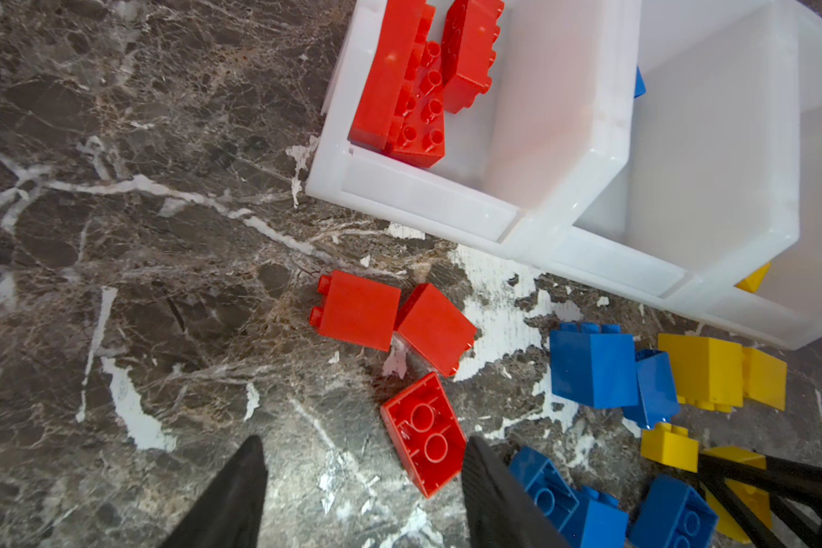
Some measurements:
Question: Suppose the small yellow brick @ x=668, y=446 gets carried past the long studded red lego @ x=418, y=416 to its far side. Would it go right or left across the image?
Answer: Left

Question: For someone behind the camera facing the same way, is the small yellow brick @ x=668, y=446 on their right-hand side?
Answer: Yes

